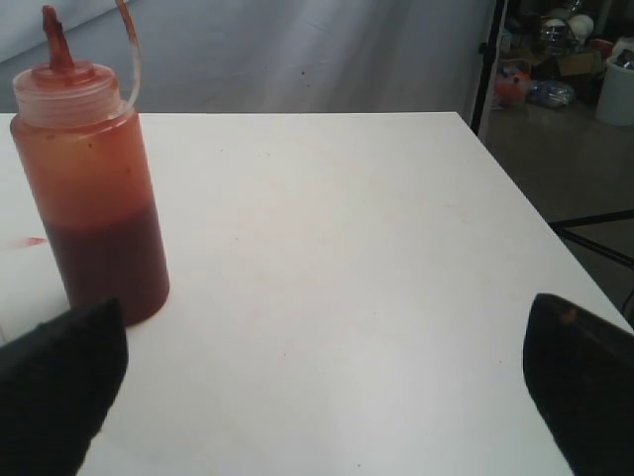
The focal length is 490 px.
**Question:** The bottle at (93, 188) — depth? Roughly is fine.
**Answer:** 29 centimetres

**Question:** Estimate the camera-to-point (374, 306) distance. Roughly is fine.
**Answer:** 37 centimetres

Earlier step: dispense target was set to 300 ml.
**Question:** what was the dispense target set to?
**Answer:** 300 ml

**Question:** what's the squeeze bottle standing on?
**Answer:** a white tabletop

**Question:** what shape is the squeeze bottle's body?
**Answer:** It's roughly cylindrical, with a narrower neck at the top.

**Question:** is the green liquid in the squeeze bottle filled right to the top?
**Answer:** The liquid is dark red, not green, and it only fills the lower part of the bottle.

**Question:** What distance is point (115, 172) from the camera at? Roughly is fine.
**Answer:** 29 centimetres

